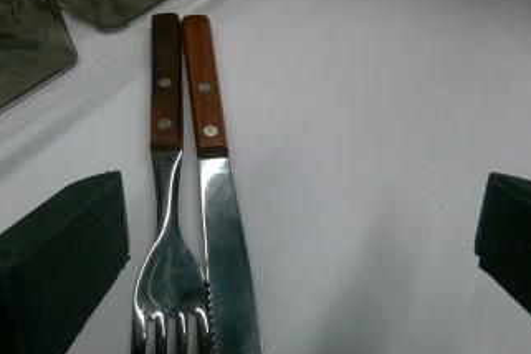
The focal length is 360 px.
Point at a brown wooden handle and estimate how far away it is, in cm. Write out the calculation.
Position in the image: (202, 76)
Endpoints: (189, 88), (217, 84)
Span in the image = √((217 − 189)² + (88 − 84)²) = 28 px
Real span ≈ 1.3 cm
Distance = focal length × real span ÷ span in the image = 360 × 1.3 ÷ 28 = 16.7 cm
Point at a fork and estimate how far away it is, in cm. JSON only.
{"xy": [171, 285], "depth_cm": 12.0}
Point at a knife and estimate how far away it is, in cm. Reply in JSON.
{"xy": [229, 278], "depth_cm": 12.2}
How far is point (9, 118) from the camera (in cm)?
16.1
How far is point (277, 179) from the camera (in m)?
0.152
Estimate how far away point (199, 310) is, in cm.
11.6
